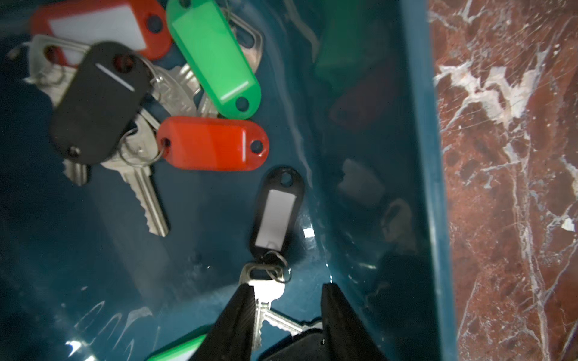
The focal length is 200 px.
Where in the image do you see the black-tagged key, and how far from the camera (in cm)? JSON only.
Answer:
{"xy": [264, 281], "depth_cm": 11.1}

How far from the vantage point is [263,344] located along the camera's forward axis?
121 mm

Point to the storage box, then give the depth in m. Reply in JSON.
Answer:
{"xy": [419, 156], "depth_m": 0.045}

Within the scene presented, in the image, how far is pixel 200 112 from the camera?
90 millimetres

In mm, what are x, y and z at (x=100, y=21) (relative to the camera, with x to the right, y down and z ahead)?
(-71, -56, 77)

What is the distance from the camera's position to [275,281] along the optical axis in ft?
0.365

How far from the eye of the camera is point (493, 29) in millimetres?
116

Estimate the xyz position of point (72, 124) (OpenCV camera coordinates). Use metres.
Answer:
(-0.086, -0.021, 0.080)

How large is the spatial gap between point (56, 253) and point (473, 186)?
23.2 cm

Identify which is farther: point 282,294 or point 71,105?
point 282,294

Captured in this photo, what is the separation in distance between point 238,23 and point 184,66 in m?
0.029

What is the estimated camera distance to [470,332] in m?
0.160

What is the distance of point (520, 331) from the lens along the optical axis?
17.2cm

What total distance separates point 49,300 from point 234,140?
0.110 m

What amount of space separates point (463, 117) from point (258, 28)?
0.127 metres

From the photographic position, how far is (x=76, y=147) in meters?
0.082

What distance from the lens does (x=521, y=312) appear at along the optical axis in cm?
16.8

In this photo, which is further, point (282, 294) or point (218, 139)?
point (282, 294)

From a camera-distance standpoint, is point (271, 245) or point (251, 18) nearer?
point (251, 18)
